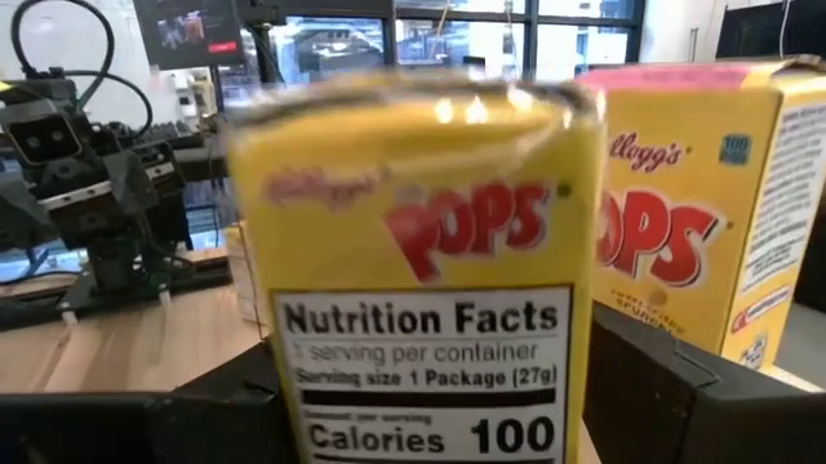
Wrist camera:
- Should the orange box @ x=718, y=123 go left or right if it is to be horizontally centred in this photo?
- Left.
- Okay, so there's the yellow cereal box @ x=417, y=179. Is the orange box @ x=718, y=123 closer to the camera than that, or farther?
- Farther.
- To end up at the orange box @ x=718, y=123, should the yellow cereal box @ x=417, y=179 be nudged left or right?
- Right.
- up or down in the image to move the gripper away from the orange box @ x=718, y=123?
- Down.
